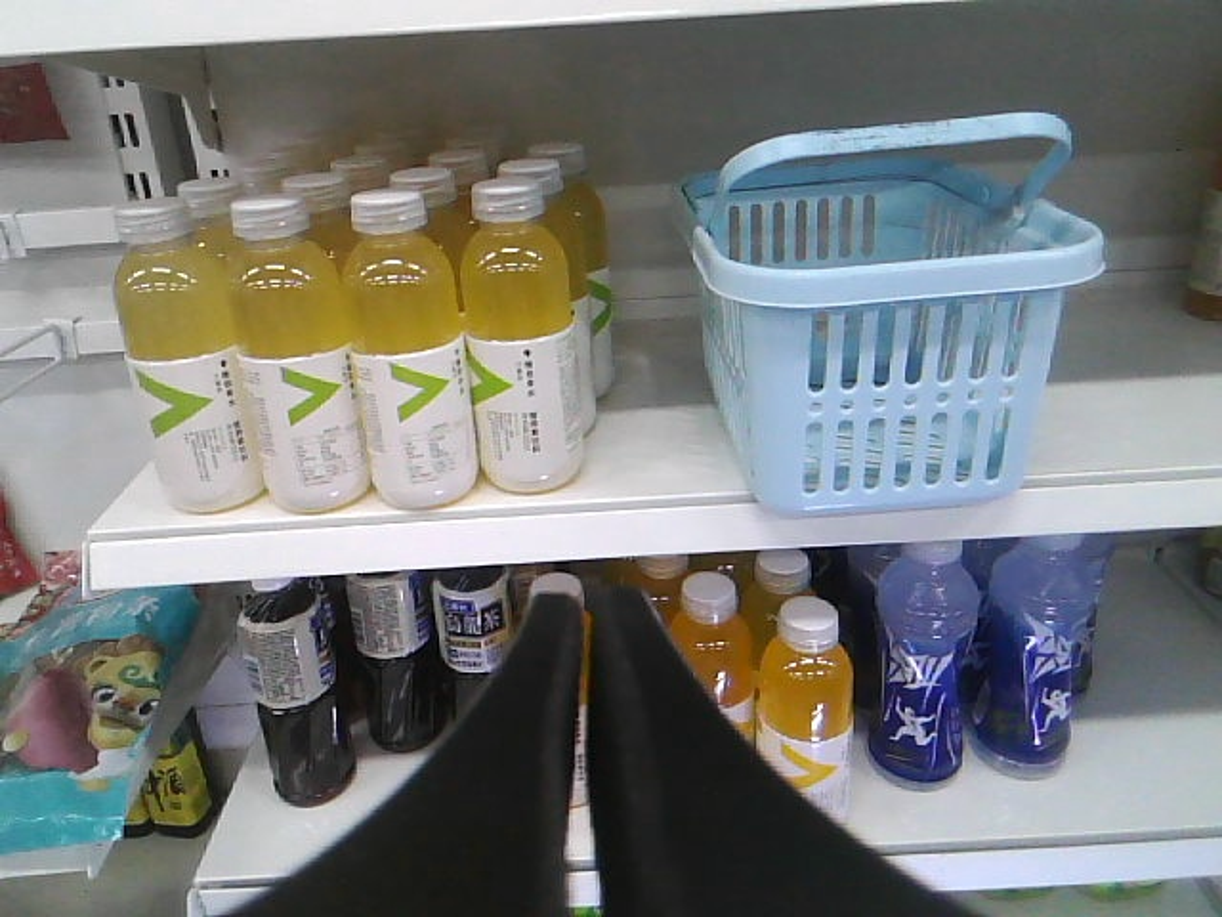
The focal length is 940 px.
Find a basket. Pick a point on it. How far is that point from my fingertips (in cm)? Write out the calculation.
Where the fingertips would meet: pixel (590, 656), depth ≈ 12.0 cm
Basket: pixel (898, 409), depth ≈ 49.7 cm
Forward = object depth - fingertip depth = 49.7 - 12.0 = 37.7 cm
Right of the fingertips ≈ 16.3 cm
Down from the fingertips ≈ -3.6 cm
Straight-line distance = √(forward² + right² + down²) = √(37.7² + 16.3² + (-3.6)²) = 41.2 cm
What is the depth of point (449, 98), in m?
0.80
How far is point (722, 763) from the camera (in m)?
0.08
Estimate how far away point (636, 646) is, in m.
0.10
